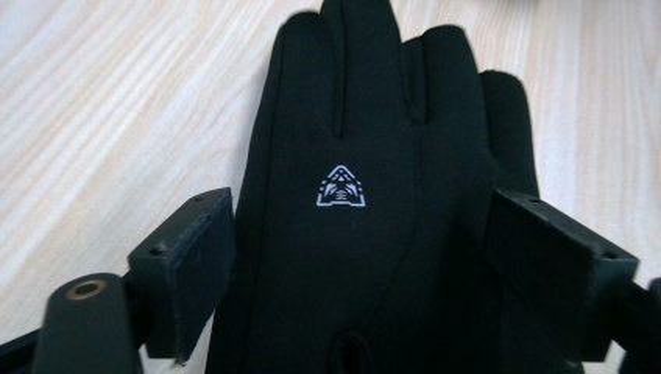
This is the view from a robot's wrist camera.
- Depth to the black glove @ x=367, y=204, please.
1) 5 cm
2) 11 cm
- 2
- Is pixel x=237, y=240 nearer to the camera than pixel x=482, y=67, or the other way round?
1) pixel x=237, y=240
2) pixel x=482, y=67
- 1
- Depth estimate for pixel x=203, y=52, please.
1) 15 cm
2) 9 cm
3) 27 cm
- 1
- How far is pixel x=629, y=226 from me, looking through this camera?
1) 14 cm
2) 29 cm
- 1
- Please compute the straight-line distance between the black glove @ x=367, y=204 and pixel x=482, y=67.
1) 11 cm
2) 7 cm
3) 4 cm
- 1
